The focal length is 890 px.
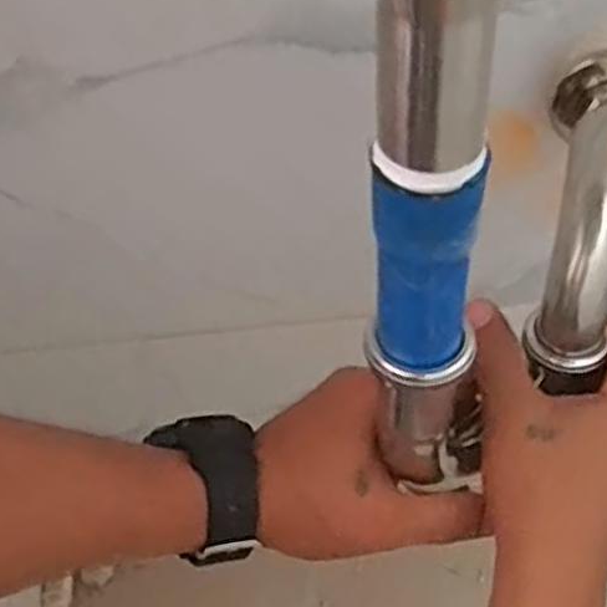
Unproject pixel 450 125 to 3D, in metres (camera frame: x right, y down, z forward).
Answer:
(0.042, -0.049, 0.254)

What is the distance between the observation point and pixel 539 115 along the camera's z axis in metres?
0.477

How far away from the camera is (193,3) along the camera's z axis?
1.385 ft

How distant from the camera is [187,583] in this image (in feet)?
2.445

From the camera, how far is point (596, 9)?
1.426 ft

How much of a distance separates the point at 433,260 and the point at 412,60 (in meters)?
0.066

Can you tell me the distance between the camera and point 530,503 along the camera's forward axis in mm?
362

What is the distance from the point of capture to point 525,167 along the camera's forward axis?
1.690 ft

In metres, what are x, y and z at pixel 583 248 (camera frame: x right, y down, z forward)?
(0.124, -0.024, 0.388)

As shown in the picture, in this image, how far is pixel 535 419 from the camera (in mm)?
375

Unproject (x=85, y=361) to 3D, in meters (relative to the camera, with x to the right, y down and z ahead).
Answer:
(-0.147, 0.042, 0.634)

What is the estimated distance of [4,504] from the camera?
319 mm

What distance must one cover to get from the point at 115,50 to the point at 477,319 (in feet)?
0.679

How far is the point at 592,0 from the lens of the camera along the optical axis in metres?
0.432
